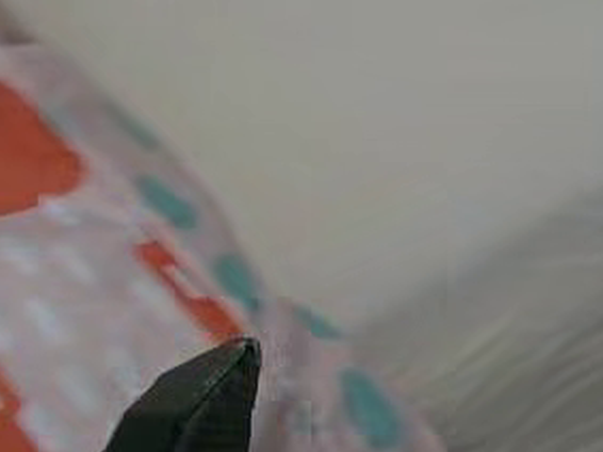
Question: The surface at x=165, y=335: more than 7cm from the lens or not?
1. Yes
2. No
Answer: 1

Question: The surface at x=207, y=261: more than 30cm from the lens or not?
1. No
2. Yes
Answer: 1

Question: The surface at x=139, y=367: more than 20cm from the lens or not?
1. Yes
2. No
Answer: 2

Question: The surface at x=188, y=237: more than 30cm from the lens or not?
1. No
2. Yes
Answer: 1

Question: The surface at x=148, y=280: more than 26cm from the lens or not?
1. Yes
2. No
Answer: 2

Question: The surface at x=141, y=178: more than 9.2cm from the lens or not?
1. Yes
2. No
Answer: 1

